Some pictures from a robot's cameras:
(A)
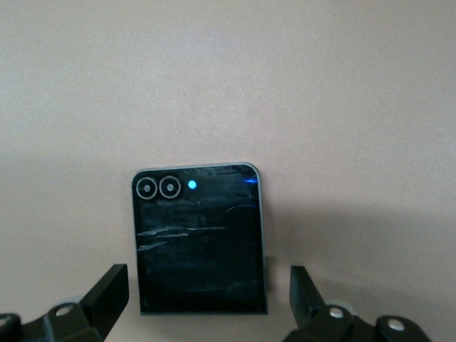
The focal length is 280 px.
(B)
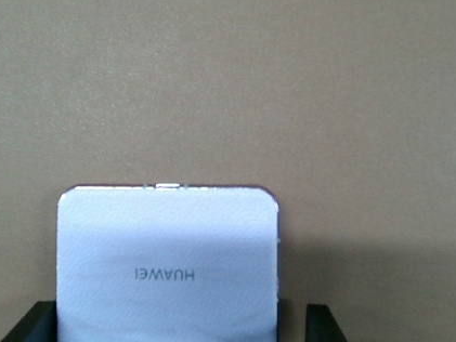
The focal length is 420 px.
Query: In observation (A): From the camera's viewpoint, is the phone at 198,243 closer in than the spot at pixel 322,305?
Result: No
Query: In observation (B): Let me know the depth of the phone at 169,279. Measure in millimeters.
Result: 140 mm
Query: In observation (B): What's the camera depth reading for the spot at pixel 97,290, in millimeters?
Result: 139 mm
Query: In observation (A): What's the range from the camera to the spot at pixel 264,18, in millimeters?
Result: 158 mm
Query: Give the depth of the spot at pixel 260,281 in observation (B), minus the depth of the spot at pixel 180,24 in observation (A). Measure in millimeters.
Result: -23 mm
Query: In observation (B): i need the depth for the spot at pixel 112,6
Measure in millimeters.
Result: 157 mm
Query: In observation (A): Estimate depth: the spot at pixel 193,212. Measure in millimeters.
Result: 155 mm
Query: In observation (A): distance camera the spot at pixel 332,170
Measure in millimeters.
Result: 156 mm
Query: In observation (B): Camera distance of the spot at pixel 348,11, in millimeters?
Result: 161 mm
